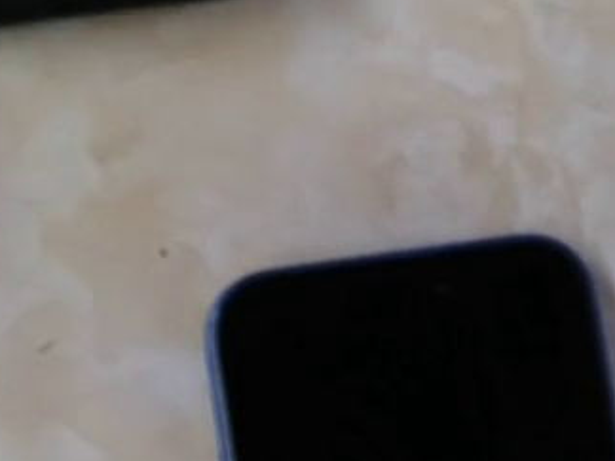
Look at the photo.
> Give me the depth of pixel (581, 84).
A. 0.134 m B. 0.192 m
B
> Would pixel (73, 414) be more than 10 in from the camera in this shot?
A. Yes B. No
B
